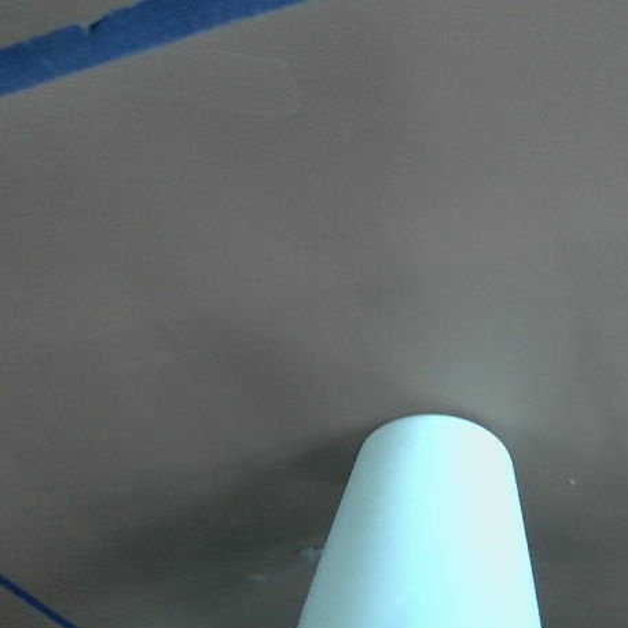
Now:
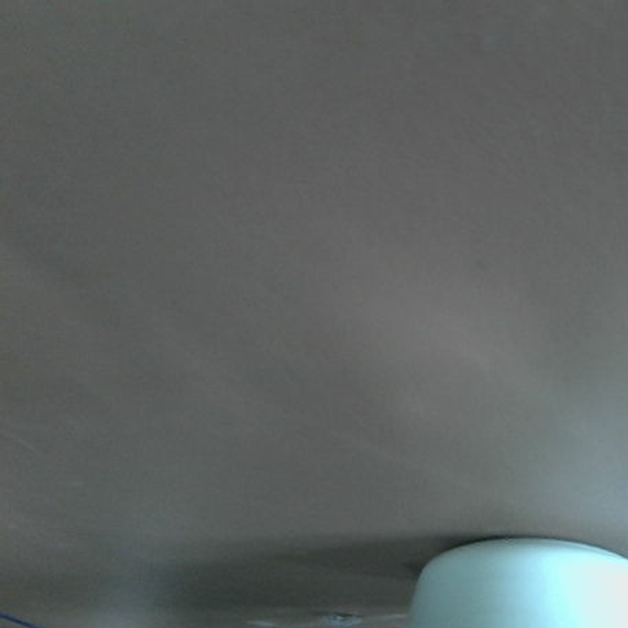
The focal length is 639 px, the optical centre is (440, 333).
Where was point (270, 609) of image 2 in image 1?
[263, 553]
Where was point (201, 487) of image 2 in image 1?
[219, 409]
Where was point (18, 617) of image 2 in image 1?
[68, 615]
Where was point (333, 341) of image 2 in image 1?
[282, 286]
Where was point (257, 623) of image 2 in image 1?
[255, 577]
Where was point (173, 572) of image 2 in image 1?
[197, 513]
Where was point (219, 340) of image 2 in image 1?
[231, 292]
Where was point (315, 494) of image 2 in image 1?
[284, 404]
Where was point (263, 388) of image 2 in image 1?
[252, 321]
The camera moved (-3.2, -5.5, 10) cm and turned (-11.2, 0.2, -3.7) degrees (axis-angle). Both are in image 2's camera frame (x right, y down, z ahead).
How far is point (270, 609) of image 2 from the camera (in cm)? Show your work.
Same point in image 1: (263, 553)
Lens distortion: small
Without the rotation = (263, 553) rotated by (11.2, -0.2, 3.7) degrees = (259, 410)
Shift in y = 410 - 609 = -199 px
Pixels from centre = 410 - 333 = 77 px
Depth = (focal length * move down - pixels from centre * move ahead) / shift = (639 * (-5.5) - 77 * 10) / (-199) = (-3514.5 - 770) / (-199) = -4284.5 / (-199) = 21.5 cm
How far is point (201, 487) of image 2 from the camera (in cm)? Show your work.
Same point in image 1: (219, 409)
Lens distortion: small
Without the rotation = (219, 409) rotated by (11.2, -0.2, 3.7) degrees = (217, 269)
Shift in y = 269 - 487 = -218 px
Pixels from centre = 269 - 333 = -64 px
Depth = (focal length * move down - pixels from centre * move ahead) / shift = (639 * (-5.5) - (-64) * 10) / (-218) = (-3514.5 - (-640)) / (-218) = -2874.5 / (-218) = 13.2 cm
